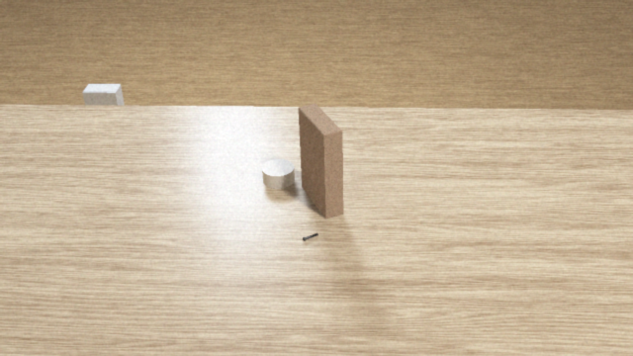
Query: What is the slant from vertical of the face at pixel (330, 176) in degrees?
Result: 0
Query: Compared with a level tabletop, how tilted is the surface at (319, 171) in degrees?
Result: 90
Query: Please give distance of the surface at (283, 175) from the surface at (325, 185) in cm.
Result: 8.3
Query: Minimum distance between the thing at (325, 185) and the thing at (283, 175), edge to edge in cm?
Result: 1.3
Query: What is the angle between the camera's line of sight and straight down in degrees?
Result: 57
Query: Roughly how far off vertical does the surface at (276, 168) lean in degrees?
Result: 90
